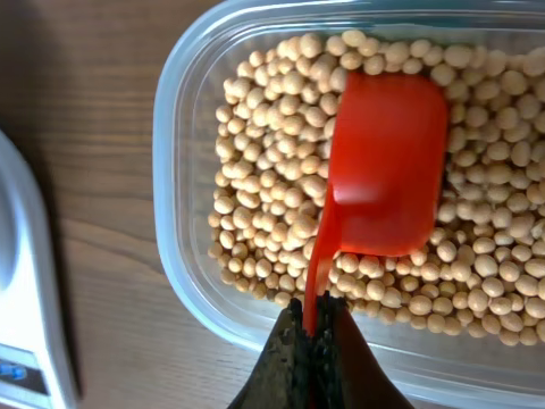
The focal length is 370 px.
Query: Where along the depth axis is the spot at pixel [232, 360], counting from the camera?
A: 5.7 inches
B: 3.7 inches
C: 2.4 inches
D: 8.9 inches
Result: D: 8.9 inches
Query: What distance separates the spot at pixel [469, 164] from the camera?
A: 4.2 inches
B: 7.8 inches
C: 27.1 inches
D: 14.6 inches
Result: A: 4.2 inches
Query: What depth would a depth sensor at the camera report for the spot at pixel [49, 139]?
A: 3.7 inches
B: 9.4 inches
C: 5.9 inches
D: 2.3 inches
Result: B: 9.4 inches
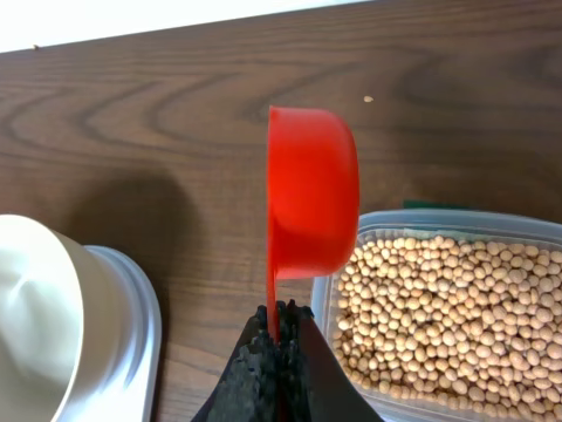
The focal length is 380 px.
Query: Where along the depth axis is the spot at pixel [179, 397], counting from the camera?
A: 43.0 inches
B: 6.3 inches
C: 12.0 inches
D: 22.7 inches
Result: C: 12.0 inches
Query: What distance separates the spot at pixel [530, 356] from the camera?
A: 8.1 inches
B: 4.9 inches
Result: A: 8.1 inches
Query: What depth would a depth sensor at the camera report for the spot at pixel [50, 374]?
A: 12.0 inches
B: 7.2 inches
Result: A: 12.0 inches
